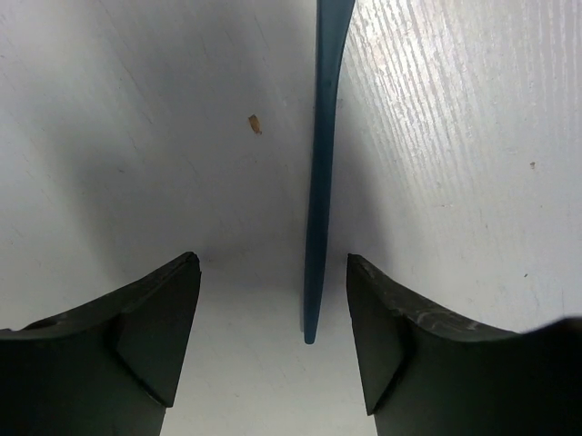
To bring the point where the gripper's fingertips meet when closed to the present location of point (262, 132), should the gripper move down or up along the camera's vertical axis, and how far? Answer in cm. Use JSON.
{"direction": "up", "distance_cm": 4.8}

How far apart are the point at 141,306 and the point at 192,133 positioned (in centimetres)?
6.4

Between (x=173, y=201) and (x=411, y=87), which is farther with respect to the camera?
(x=173, y=201)

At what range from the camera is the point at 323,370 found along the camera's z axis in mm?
183

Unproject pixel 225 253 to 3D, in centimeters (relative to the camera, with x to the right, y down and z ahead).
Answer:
(-2.5, 1.4, 15.1)

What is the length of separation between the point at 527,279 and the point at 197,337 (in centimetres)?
15.2

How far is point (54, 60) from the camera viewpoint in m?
0.117

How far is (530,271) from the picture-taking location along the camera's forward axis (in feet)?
0.489

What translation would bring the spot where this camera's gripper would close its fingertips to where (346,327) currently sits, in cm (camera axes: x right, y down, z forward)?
(3.5, 3.3, 1.9)

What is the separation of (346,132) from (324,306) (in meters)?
0.080

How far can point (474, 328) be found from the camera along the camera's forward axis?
7.2 cm

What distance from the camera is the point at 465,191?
0.133 metres

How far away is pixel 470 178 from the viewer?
0.130 meters

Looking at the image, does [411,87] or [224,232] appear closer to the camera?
[411,87]

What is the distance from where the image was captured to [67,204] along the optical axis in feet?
0.469

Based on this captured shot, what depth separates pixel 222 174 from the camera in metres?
0.134

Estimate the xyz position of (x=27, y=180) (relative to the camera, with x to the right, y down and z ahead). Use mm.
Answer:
(-101, -16, 138)

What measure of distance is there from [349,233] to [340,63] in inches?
2.51

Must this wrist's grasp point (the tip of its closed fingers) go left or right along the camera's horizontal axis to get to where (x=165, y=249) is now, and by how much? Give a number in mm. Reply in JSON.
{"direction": "left", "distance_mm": 45}

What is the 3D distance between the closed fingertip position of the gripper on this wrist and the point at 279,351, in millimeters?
56

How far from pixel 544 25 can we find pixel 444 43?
0.095 ft

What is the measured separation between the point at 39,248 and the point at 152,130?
7.9 cm

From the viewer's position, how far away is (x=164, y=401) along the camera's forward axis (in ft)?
0.353

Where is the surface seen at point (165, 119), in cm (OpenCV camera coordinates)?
(-4.1, -3.6, 12.5)
